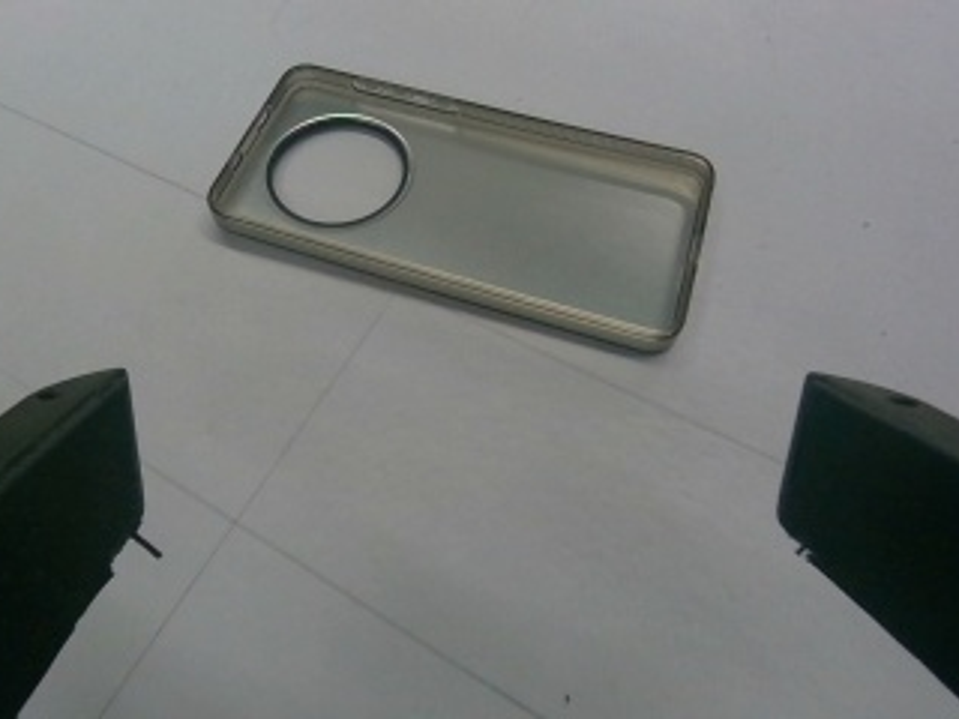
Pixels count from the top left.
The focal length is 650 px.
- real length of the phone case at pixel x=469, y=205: 18 cm
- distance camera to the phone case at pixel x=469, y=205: 24 cm
